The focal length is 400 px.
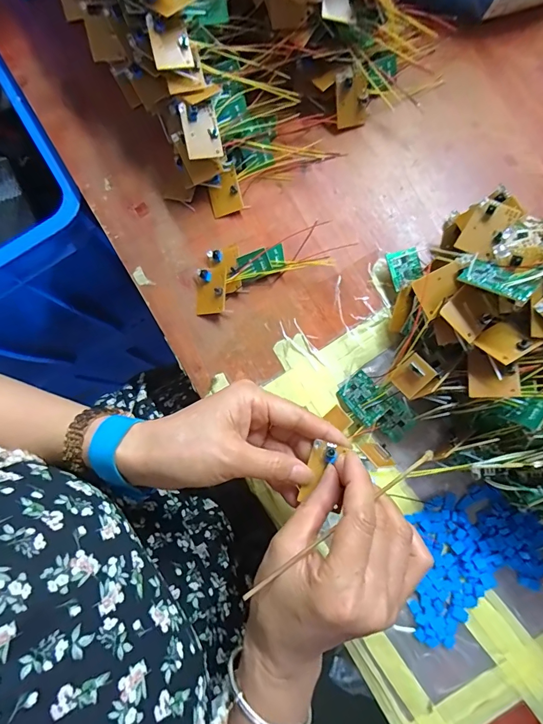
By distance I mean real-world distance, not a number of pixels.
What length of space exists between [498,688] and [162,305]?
16.52 inches

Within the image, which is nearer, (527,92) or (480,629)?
(480,629)

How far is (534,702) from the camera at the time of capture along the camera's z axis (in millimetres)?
310

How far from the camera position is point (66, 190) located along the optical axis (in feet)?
1.413

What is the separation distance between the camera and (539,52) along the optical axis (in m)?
0.421

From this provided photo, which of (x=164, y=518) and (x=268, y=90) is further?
(x=268, y=90)

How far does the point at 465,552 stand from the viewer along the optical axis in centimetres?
32.0

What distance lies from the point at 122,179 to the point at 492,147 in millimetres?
375

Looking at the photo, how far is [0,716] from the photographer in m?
0.163

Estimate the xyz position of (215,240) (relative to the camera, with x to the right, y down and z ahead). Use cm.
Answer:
(-5.5, -11.9, 39.5)

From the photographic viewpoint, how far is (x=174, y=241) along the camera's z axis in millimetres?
398

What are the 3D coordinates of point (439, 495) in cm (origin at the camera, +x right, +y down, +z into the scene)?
(14.1, 11.2, 33.9)

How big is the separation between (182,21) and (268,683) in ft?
1.626

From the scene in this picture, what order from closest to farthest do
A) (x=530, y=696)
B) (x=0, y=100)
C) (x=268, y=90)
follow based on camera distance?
(x=530, y=696), (x=268, y=90), (x=0, y=100)

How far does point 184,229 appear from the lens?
1.310 ft

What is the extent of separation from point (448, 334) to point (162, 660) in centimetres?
27.6

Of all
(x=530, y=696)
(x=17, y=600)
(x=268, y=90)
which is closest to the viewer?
(x=17, y=600)

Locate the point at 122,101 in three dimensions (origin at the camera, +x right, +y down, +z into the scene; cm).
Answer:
(-15.9, -27.8, 42.9)

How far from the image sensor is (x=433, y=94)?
1.362 ft

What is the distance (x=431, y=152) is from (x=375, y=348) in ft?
0.693

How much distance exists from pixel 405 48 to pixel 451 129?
100 millimetres

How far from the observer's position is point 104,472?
0.263 metres

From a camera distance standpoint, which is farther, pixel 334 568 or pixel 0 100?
pixel 0 100
